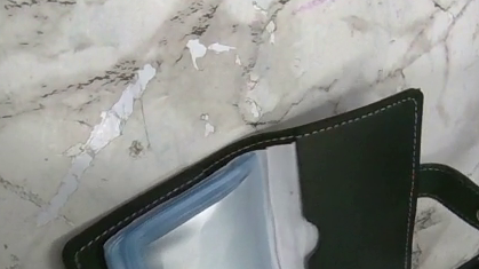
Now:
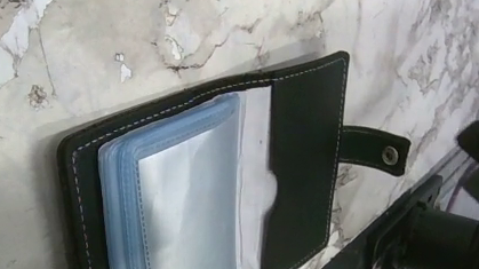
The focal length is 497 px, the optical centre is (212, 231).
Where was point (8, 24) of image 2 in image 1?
[118, 96]
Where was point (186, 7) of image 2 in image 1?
[267, 74]
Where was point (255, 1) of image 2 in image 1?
[333, 64]
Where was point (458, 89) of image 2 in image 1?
out of view
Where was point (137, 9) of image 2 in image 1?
[222, 79]
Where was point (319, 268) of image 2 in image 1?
out of view
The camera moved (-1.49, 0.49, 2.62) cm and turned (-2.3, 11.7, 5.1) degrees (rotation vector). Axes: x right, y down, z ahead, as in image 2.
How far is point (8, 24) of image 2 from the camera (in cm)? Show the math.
Same point in image 1: (118, 96)
Lens distortion: small
Corrected for the turn = (118, 96) rotated by (2.3, -11.7, -5.1) degrees = (-9, 79)
Disparity in y = 79 - 24 = 55 px
Pixels from centre = 79 - 231 = -152 px
Depth = (focal length * move down - pixels from centre * move ahead) / disparity = (497 * 0.49 - (-152) * 2.62) / 55 = (243.53 - (-398.24)) / 55 = 641.77 / 55 = 11.7 cm
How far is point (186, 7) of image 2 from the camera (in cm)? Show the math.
Same point in image 1: (267, 74)
Lens distortion: small
Corrected for the turn = (267, 74) rotated by (2.3, -11.7, -5.1) degrees = (150, 52)
Disparity in y = 52 - 7 = 45 px
Pixels from centre = 52 - 231 = -179 px
Depth = (focal length * move down - pixels from centre * move ahead) / disparity = (497 * 0.49 - (-179) * 2.62) / 45 = (243.53 - (-468.98)) / 45 = 712.51 / 45 = 15.8 cm
